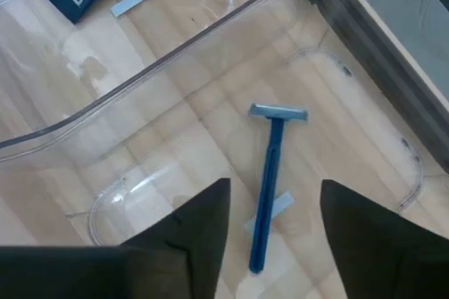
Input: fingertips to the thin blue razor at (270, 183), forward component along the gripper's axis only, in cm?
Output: 8.3 cm.
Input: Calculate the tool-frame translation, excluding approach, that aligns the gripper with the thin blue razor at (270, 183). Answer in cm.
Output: 0.1 cm right, 4.3 cm down.
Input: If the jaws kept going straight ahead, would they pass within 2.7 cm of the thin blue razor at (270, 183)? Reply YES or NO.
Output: NO.
